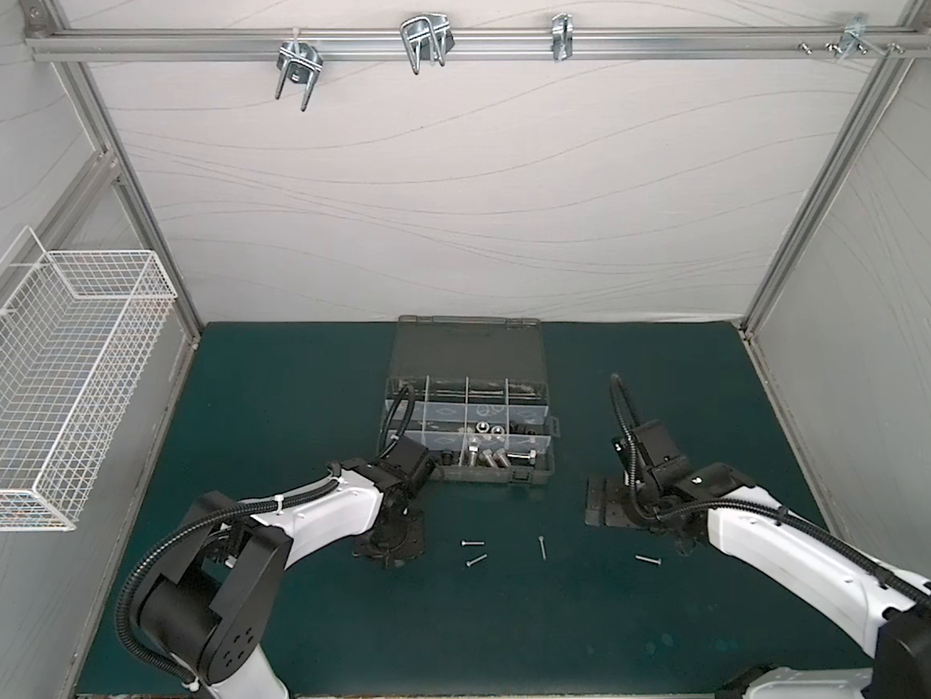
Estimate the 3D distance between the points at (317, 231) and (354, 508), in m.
0.650
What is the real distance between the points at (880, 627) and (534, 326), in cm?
87.9
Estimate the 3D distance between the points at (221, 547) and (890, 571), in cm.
55.5
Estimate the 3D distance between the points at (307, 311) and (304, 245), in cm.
18.6
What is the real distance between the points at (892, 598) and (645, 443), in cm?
27.6
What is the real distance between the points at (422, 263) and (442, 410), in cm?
28.9
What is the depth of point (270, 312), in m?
1.258
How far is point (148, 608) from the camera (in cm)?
47.4
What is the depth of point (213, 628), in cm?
45.7
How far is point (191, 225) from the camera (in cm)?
108.7
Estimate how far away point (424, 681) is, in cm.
80.5
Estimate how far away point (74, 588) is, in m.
0.866
